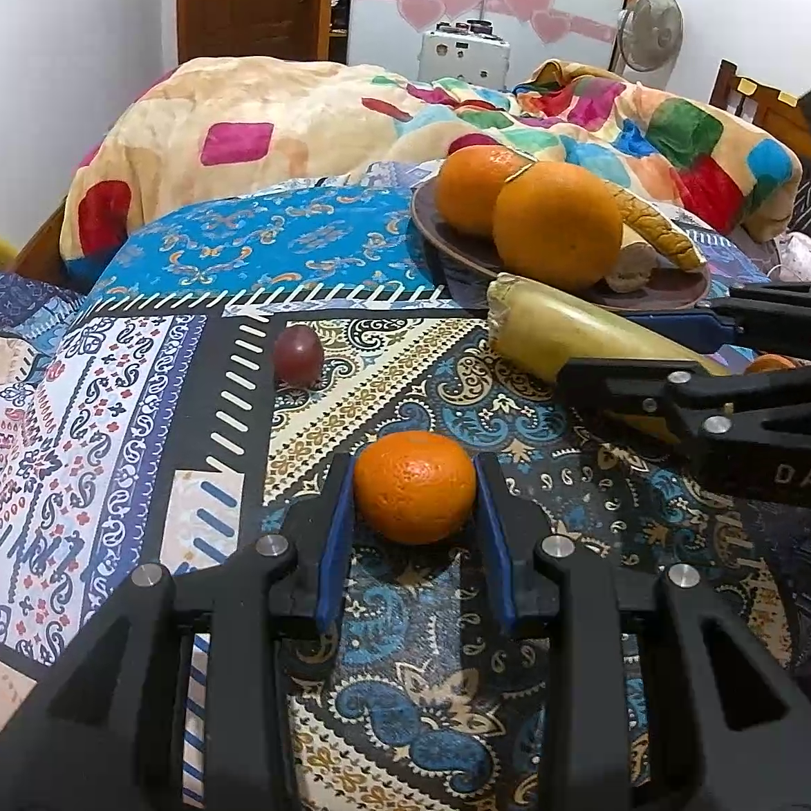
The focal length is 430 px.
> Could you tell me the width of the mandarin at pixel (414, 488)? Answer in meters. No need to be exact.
0.03 meters
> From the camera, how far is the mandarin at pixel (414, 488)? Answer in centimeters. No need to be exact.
10 centimeters
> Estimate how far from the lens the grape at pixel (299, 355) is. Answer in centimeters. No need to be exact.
15 centimeters
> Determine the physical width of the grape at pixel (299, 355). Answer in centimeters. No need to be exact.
2 centimeters
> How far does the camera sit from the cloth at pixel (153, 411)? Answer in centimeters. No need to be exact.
14 centimeters
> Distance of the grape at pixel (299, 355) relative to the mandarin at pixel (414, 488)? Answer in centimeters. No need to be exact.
8 centimeters
